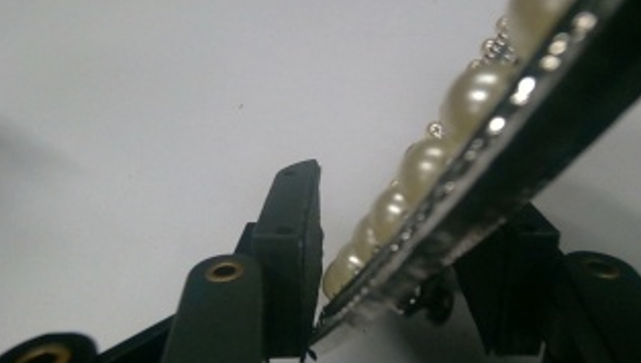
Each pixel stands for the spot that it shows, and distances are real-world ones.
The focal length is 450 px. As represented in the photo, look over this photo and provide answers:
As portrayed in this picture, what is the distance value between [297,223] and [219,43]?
21.3 centimetres

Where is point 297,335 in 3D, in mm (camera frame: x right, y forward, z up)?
(-4, 75, -26)

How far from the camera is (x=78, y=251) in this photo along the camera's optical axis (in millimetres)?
176

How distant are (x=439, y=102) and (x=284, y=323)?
15.1cm

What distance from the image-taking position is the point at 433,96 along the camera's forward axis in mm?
203

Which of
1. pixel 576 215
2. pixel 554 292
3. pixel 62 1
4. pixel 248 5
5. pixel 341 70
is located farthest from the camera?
pixel 62 1

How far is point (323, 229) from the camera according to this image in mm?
165

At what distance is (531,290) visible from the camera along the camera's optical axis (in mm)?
74

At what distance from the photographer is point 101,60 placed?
271 millimetres

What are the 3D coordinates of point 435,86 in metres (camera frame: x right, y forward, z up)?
(0.055, 0.207, 0.045)

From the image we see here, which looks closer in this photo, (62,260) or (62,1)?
(62,260)

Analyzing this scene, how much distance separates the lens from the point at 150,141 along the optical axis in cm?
21.3

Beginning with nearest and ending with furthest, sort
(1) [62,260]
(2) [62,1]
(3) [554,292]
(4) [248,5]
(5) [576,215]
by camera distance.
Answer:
(3) [554,292]
(5) [576,215]
(1) [62,260]
(4) [248,5]
(2) [62,1]

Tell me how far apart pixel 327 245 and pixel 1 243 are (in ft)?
0.433

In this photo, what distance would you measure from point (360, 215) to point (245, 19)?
0.173 meters

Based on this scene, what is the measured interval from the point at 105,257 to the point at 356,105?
123 mm

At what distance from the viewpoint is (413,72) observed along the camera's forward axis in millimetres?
218

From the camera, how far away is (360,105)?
208mm

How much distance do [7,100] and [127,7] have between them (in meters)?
0.105

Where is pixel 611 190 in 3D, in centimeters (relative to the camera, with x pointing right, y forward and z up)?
(10.6, 15.4, -0.3)

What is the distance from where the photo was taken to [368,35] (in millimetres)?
246

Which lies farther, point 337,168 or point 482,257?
point 337,168
